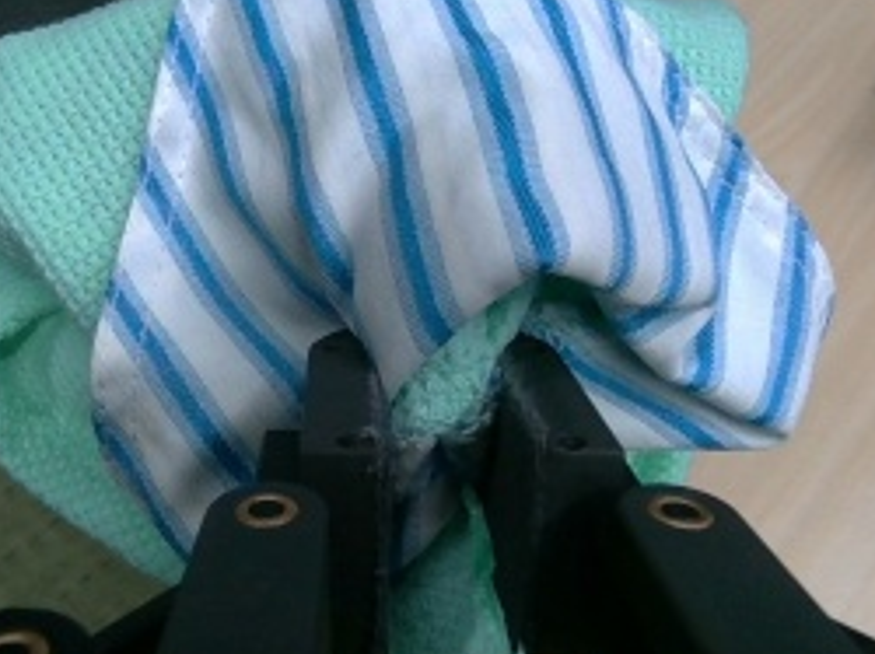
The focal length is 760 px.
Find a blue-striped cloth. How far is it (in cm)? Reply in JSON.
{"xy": [439, 148], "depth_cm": 8.7}
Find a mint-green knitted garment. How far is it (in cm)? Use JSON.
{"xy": [19, 141], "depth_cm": 11.1}
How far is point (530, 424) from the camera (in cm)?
8.3
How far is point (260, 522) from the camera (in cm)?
7.0
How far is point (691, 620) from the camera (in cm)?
5.8
